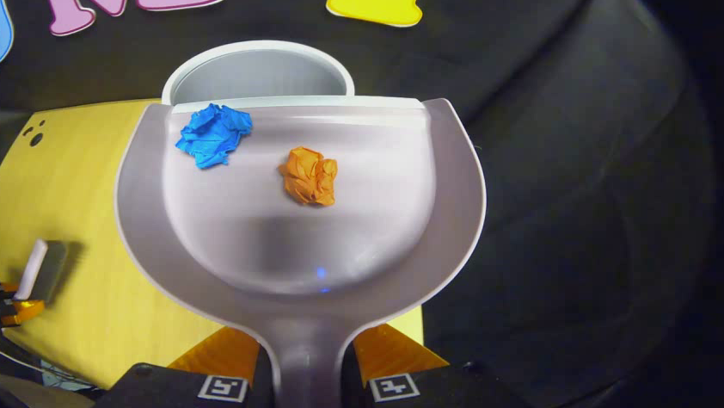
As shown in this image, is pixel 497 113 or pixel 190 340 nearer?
pixel 190 340

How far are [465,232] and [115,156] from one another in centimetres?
64.5

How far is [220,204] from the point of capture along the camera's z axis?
154 mm

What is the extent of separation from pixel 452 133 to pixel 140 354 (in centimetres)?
52.4

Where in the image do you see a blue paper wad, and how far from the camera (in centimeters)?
[213,135], 15.2 centimeters

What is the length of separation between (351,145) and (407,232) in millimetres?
73

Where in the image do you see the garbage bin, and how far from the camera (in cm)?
[257, 73], 34.5 cm

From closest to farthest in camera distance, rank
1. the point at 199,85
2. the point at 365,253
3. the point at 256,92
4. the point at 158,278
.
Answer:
the point at 158,278 → the point at 365,253 → the point at 199,85 → the point at 256,92

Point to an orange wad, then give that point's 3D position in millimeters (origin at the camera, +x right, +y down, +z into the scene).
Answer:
(309, 175), at (-31, -19, 161)

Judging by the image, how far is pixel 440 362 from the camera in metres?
0.087

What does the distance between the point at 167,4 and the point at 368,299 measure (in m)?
0.510

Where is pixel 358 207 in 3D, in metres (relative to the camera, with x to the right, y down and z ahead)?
(-0.002, 0.002, 0.171)

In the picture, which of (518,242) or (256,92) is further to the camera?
(518,242)

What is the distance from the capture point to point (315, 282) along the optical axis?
0.501 feet

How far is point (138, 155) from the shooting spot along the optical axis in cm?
12.2

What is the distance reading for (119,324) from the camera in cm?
27.5

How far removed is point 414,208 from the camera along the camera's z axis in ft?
0.575

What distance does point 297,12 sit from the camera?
1.048 ft

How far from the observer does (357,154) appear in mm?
177

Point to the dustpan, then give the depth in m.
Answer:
(303, 251), 0.158 m

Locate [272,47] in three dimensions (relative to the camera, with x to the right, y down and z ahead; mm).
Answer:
(-117, -254, 319)
